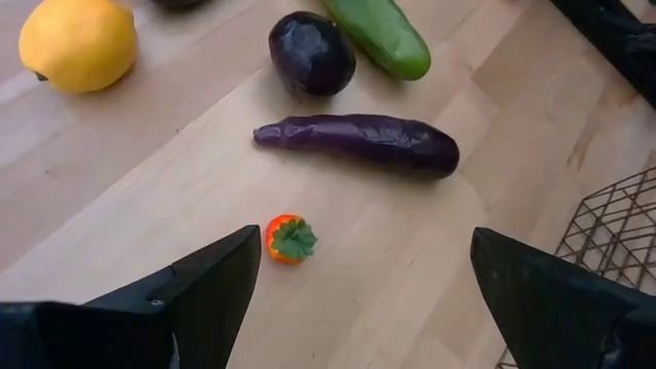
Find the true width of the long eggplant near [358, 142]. I'd put it at 3.5 cm.
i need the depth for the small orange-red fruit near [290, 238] 21.8 cm, roughly.
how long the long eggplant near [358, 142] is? Approximately 14.8 cm.
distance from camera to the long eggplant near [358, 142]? Roughly 24.9 cm from the viewpoint.
